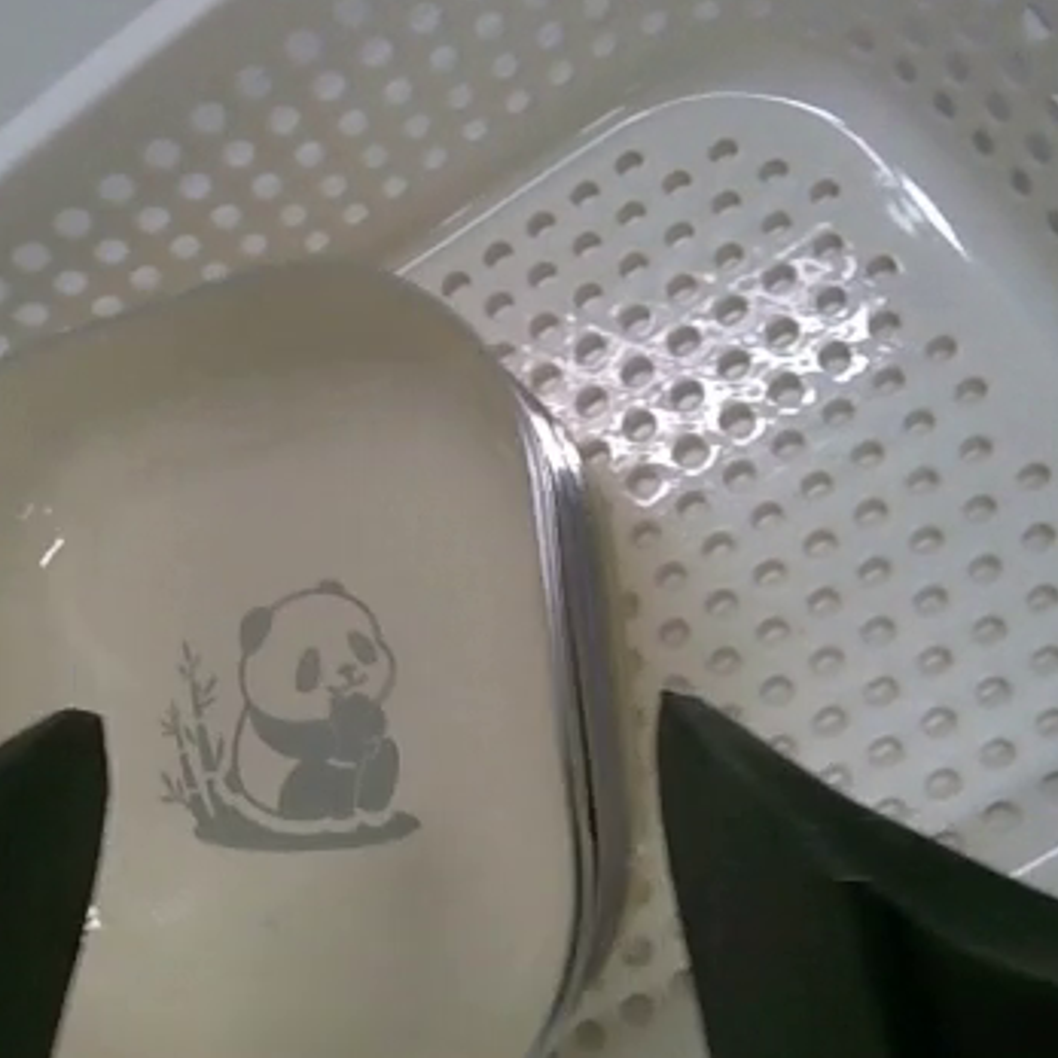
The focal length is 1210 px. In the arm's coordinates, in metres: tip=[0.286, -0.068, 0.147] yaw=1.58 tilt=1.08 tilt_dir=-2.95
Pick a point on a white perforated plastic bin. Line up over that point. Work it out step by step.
White perforated plastic bin: at (916, 196)
Going straight down, the gripper lands at: (582, 750)
Offset right in the image ≈ 0.075 m
Offset up in the image ≈ 0.112 m
Image right, in the arm's axes = (cos(yaw), sin(yaw)) = (cos(1.58), sin(1.58)) = (-0.009, 1.000)
Image up, in the arm's axes = (-sin(yaw), cos(yaw)) = (-1.000, -0.009)
Move = offset right * image right + offset up * image up = 0.075 * (-0.009, 1.000) + 0.112 * (-1.000, -0.009) = (-0.113, 0.074) m
Goal = tip + move = (0.286, -0.068) + (-0.113, 0.074) = (0.173, 0.006) m
Length of the move = sqrt((-0.113)^2 + 0.074^2) = 0.135 m
Already lined up (within 0.02 m)? 0.135 >= 0.02, so no
